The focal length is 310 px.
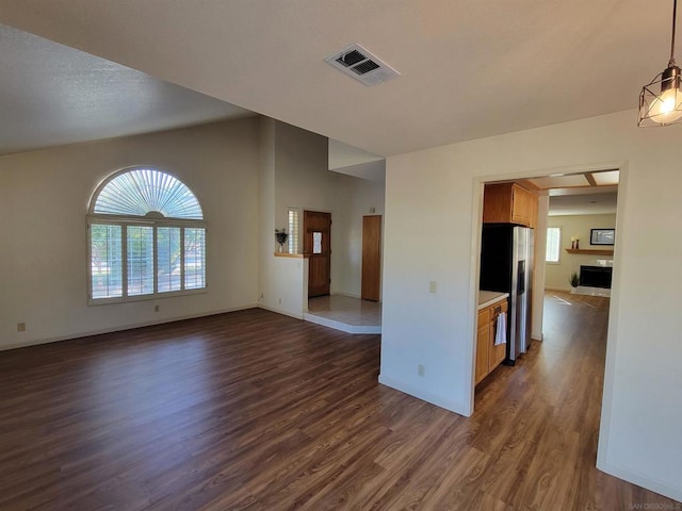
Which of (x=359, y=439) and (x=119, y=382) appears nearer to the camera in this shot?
(x=359, y=439)

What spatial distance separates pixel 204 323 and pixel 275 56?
5.28m

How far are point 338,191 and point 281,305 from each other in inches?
128

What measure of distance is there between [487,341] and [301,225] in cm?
477

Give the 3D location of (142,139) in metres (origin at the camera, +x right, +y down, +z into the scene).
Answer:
(-3.38, -1.96, 5.23)

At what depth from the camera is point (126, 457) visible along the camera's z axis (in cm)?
224

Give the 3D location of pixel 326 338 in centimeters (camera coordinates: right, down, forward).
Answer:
(-23, 132, 492)

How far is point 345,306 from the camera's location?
6602 mm

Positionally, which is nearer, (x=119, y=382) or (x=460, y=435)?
(x=460, y=435)

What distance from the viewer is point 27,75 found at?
1.97 metres

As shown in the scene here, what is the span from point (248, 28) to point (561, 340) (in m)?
5.87

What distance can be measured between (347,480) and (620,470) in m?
1.87

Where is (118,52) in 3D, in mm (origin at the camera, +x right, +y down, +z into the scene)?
(-1027, -938, 1423)

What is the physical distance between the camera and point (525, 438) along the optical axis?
252 centimetres

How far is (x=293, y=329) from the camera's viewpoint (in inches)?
211

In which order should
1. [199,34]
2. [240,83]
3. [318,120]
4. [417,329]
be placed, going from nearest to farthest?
[199,34] < [240,83] < [318,120] < [417,329]

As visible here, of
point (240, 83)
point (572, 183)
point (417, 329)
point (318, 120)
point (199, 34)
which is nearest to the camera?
point (199, 34)

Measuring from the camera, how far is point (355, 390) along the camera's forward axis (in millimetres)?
3283

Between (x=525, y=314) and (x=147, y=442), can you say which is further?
(x=525, y=314)

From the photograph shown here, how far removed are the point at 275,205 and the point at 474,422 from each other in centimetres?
526

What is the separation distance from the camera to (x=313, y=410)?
9.42 feet

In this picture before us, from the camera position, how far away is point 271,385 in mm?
3340

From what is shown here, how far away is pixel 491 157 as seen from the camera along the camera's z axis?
2.65 meters
